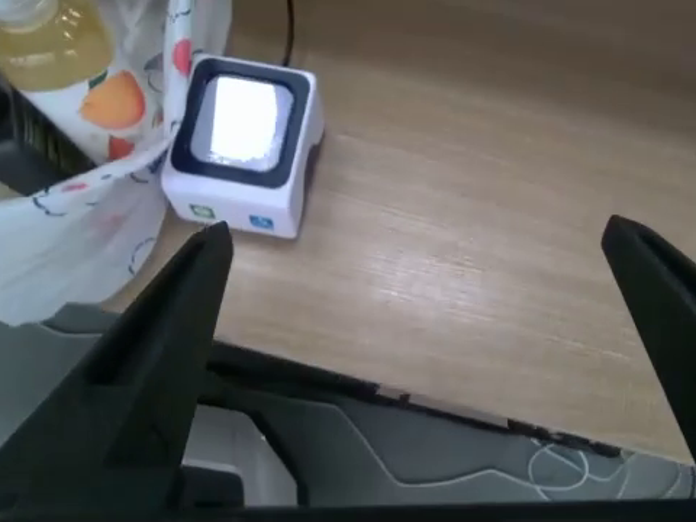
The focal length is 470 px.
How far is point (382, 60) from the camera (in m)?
0.45
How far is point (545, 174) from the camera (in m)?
0.42
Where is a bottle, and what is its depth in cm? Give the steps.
Location: (55, 55)
Edge pixels: (21, 93), (112, 36)
Size in the image = √((112 - 21)² + (93 - 36)²) = 107 px
Actual size ≈ 6.2 cm
Depth = focal length · actual size / size in the image = 470 · 6.2 / 107 = 27.2 cm
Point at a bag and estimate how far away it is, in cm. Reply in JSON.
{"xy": [36, 253], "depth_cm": 29.8}
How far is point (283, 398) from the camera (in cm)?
107.8
